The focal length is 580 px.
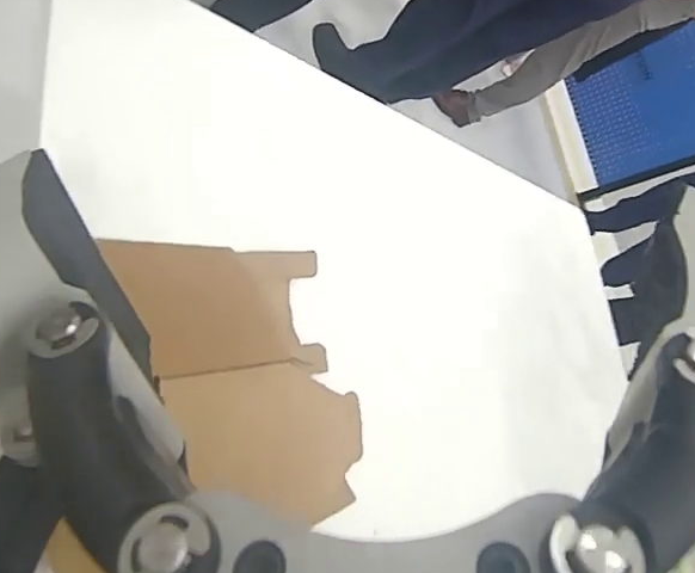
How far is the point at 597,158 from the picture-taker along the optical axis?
10.969 ft

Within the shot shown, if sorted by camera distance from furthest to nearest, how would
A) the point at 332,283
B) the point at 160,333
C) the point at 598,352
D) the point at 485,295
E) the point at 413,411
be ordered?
the point at 598,352 → the point at 485,295 → the point at 413,411 → the point at 332,283 → the point at 160,333

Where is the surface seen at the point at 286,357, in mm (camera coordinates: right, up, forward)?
(-36, -41, 355)

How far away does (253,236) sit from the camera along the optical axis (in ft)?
1.138

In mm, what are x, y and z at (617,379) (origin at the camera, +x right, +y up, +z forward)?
(449, -155, 963)

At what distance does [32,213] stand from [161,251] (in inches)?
7.81

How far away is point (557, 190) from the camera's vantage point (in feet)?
9.949

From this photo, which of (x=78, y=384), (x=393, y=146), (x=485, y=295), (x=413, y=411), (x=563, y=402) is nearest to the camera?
(x=78, y=384)

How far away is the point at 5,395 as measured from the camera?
9.4cm

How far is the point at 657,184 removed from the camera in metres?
3.133

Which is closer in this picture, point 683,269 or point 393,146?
point 683,269

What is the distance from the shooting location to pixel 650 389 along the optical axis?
0.269ft

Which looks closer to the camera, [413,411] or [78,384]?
[78,384]

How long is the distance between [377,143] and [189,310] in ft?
0.844

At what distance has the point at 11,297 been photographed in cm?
9.2

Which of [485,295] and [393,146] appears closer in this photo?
[393,146]

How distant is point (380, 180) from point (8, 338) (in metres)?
0.411

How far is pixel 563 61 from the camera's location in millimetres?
1869

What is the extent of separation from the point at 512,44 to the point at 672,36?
2.413 metres

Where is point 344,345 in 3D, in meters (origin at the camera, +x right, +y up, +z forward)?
(-0.002, -0.039, 0.404)

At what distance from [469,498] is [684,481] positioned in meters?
0.470

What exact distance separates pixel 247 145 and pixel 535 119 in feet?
10.166

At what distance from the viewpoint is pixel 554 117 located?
11.081 ft
